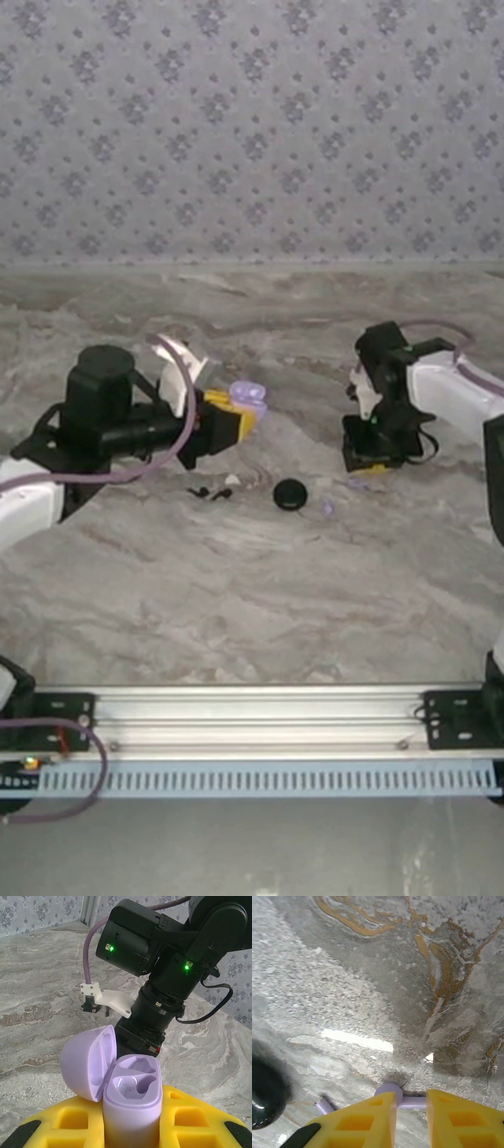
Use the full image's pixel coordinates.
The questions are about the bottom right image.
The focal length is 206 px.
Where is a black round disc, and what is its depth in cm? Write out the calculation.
Location: (258, 1093)
Edges: (265, 1058), (265, 1126)
Apparent span = 1126 - 1058 = 68 px
Real span ≈ 4.2 cm
Depth = focal length * real span / apparent span = 206 * 4.2 / 68 = 12.7 cm
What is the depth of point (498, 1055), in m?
0.094
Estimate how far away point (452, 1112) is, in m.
0.070
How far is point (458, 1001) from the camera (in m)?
0.088
